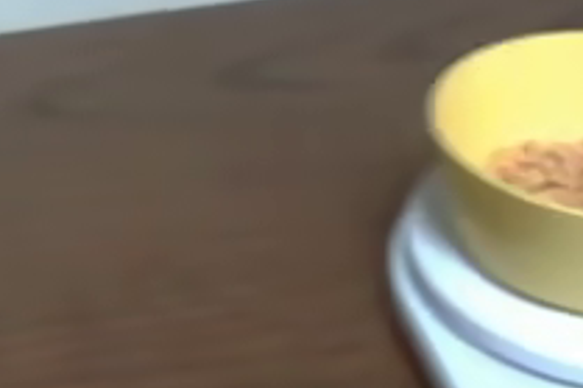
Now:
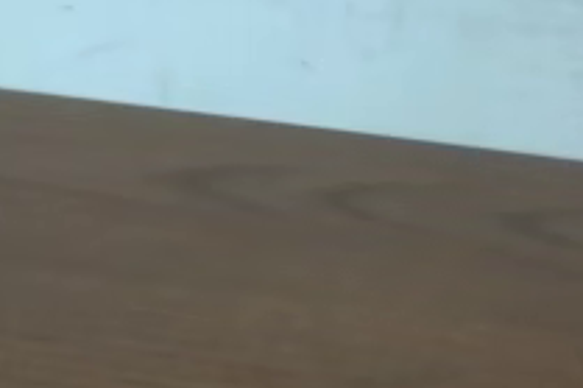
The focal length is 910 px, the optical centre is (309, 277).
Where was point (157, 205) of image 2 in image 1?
out of view
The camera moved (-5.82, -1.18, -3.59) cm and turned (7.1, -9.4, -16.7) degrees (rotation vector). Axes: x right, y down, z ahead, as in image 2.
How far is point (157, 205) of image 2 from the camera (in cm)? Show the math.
Same point in image 1: out of view, so can't triangulate
Depth ≈ 49.4 cm
